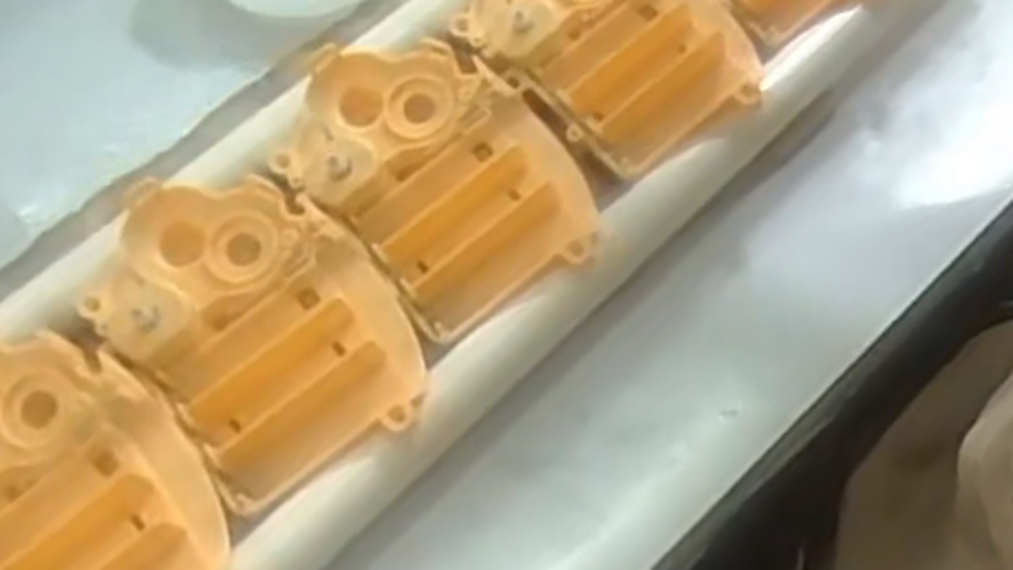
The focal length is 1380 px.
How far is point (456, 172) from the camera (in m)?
0.40
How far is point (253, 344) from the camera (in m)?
0.38
